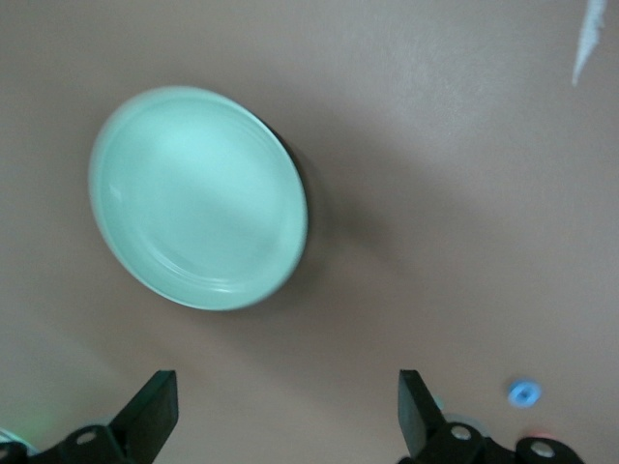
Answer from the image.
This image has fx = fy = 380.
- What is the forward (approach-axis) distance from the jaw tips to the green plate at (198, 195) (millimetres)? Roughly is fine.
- approximately 190 millimetres
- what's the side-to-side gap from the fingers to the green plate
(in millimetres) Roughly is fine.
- left by 95 millimetres
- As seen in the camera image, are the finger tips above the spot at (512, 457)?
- yes
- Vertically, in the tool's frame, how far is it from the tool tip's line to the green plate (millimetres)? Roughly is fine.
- up by 83 millimetres
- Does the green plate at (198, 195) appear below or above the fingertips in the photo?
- above
